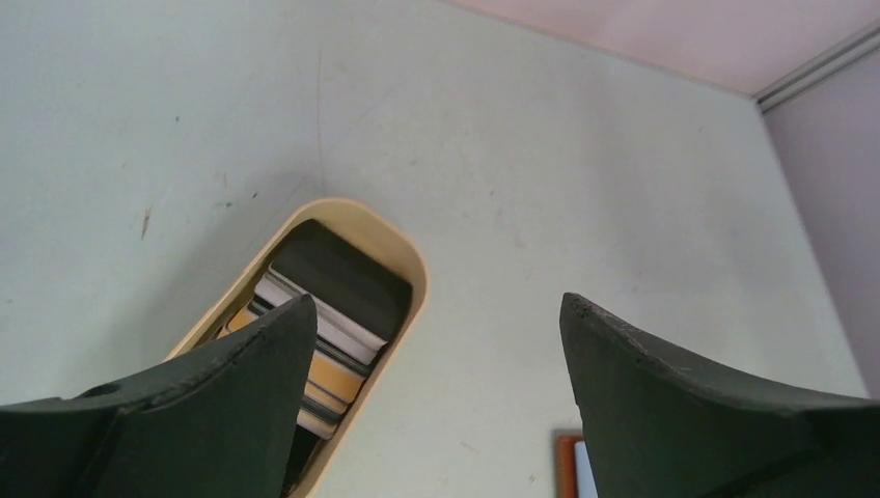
Operator: The oval tan tray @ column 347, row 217 sideways from the fingers: how far, in mm? Reply in plain English.
Robot: Roughly 63 mm to the left.
Operator: Would a 58 mm advance of the TCP along its approach vector fall short of the oval tan tray? True or false?
Robot: true
